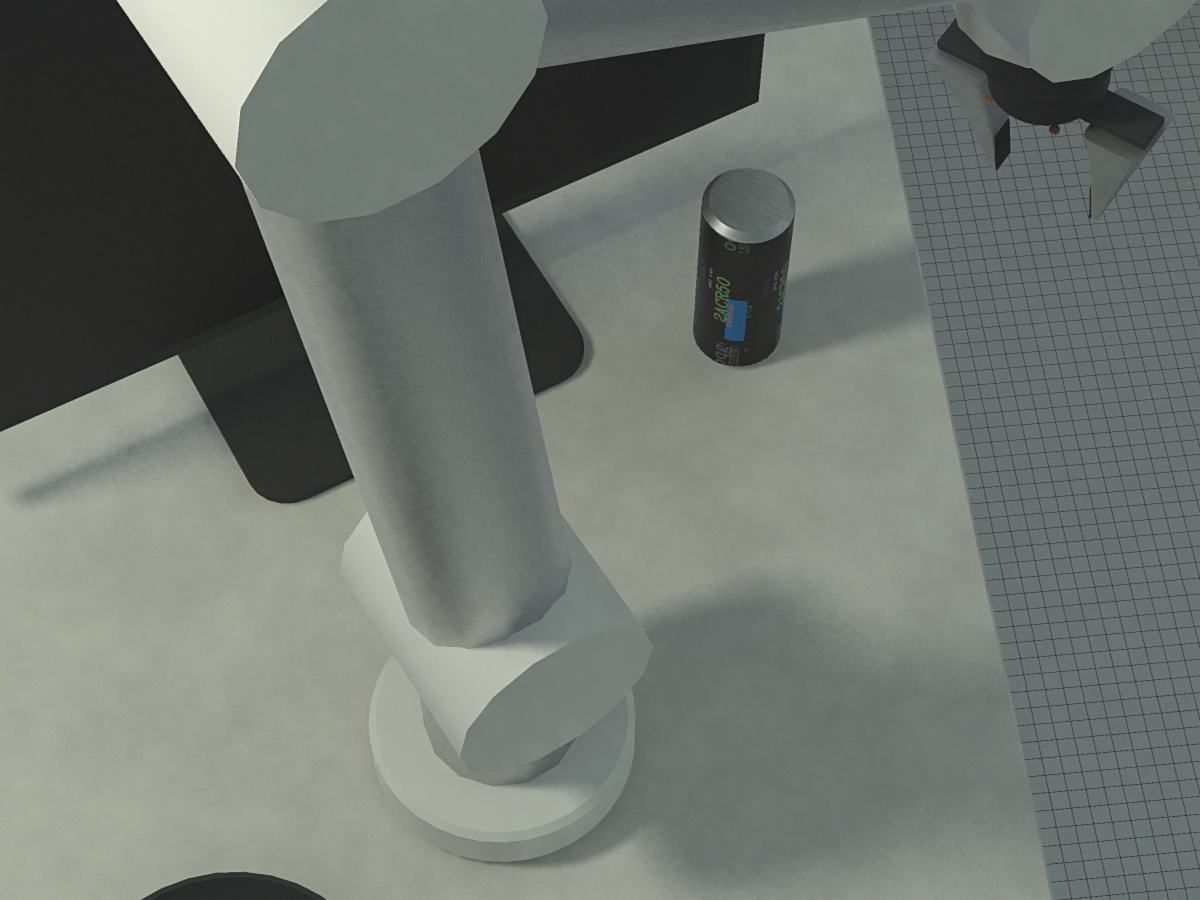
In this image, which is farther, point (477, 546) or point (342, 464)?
point (342, 464)

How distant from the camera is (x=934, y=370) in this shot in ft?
4.77

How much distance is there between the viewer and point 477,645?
3.699ft

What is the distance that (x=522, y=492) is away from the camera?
102.9 centimetres

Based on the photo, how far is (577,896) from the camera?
50.25 inches

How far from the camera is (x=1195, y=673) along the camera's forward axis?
221.5 cm

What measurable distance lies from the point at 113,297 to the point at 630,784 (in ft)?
1.26

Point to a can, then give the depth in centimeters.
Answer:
(742, 266), 136.2 centimeters

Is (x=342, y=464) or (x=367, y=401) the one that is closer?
(x=367, y=401)

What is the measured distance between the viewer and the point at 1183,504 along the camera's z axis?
231.0 centimetres

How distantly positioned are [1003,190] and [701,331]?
114.6 cm

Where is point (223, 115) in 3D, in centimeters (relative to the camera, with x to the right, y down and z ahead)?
(-11.2, -9.9, 71.5)

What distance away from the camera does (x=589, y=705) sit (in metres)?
1.19

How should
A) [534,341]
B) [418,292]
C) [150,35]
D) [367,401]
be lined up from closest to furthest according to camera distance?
[150,35], [418,292], [367,401], [534,341]

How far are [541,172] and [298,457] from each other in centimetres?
21.9

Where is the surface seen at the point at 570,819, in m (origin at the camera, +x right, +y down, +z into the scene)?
(-0.016, 0.194, 1.264)

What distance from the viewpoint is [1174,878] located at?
210.9cm

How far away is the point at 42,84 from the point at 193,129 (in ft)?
0.33
